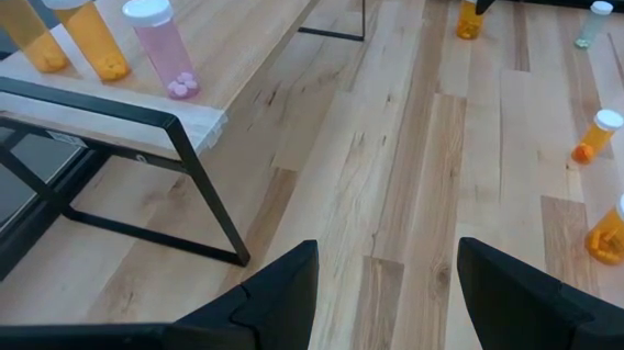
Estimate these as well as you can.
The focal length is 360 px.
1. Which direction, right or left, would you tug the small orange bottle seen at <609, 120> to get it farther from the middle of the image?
Right
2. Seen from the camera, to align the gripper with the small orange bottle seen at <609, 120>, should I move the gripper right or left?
Right
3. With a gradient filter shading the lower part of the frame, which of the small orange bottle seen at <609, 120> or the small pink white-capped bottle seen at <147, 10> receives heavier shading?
The small orange bottle
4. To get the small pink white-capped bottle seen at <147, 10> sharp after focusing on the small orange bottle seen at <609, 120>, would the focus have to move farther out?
No
